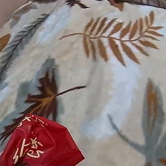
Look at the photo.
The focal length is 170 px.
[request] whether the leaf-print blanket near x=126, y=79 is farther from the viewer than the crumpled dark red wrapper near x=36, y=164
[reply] yes
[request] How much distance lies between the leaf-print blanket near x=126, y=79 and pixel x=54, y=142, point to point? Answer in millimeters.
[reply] Approximately 130 millimeters.
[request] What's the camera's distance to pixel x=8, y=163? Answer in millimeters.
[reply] Somewhere near 84 millimeters.
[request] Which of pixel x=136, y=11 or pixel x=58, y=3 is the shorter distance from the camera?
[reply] Pixel x=136, y=11 is nearer.
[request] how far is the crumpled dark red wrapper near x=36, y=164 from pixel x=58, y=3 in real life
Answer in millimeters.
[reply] ~426 millimeters
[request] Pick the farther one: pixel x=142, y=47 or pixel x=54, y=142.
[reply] Pixel x=142, y=47 is further.
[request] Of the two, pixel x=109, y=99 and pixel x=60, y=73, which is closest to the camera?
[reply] That would be pixel x=109, y=99.
